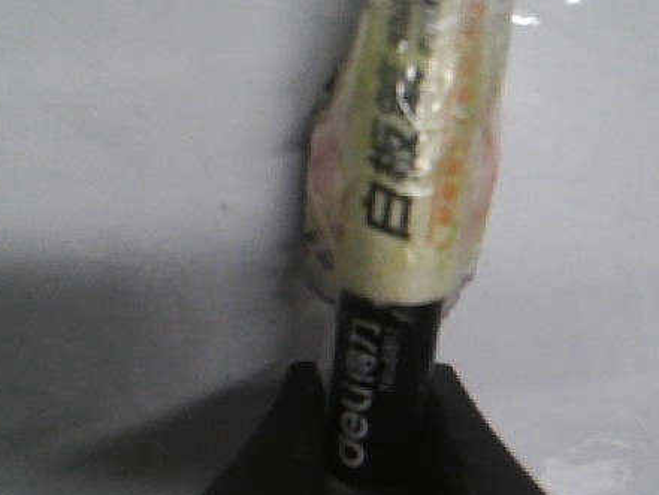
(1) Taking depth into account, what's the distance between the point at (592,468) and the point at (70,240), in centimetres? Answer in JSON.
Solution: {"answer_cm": 11.0}
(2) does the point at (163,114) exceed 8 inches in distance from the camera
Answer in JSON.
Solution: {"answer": false}
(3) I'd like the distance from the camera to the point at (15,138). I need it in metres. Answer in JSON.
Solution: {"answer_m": 0.114}
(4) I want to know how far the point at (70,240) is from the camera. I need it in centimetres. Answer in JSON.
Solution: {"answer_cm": 12.1}
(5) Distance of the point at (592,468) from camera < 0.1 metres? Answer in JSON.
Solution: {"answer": false}
